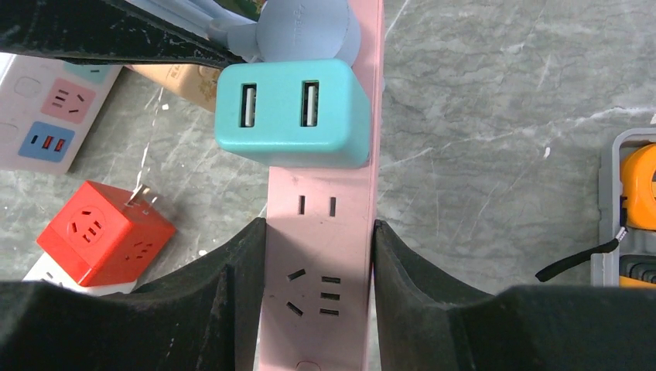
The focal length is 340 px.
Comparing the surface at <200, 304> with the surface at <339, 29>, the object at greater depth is the surface at <339, 29>.
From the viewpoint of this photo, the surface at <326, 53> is 11.2 cm away.
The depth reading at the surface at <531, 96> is 25.2 cm.
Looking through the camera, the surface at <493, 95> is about 25.8 cm away.
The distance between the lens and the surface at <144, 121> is 32.1 cm.
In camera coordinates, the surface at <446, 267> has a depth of 25.5 cm.
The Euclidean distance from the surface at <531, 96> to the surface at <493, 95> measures 2.8 cm.
